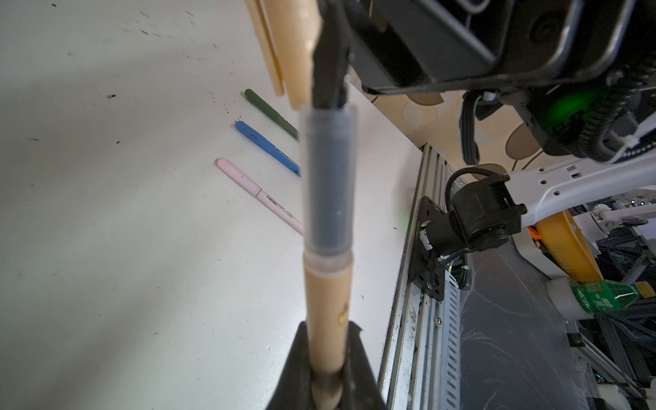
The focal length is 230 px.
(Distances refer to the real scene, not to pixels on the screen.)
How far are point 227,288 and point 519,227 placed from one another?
1.212 feet

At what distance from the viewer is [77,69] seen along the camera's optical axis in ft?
0.807

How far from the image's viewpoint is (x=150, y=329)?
186mm

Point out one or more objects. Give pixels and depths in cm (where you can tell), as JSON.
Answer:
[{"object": "tan pen", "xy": [328, 320]}, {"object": "green pen", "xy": [272, 113], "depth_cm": 35.9}, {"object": "cap", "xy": [298, 53]}, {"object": "pink pen", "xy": [258, 193], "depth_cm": 29.1}, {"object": "blue pen", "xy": [267, 147], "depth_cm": 32.4}]

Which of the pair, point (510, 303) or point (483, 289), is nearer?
point (483, 289)

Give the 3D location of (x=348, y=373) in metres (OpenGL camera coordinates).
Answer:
(0.006, -0.046, -0.067)

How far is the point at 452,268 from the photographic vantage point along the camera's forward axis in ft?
1.406

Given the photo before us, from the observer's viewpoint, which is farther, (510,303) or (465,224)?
(510,303)

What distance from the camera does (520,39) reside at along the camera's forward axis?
6.6 centimetres

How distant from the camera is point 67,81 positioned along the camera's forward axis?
236mm

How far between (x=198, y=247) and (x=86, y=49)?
0.830 ft

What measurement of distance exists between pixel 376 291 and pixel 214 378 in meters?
0.209

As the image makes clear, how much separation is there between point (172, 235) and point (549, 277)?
0.888 meters

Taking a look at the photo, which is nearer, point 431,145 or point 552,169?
point 552,169

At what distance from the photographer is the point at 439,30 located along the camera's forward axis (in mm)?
62

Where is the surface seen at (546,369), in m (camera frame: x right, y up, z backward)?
(0.425, -0.300, -0.444)

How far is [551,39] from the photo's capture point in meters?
0.062

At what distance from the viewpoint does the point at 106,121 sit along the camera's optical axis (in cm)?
23.7
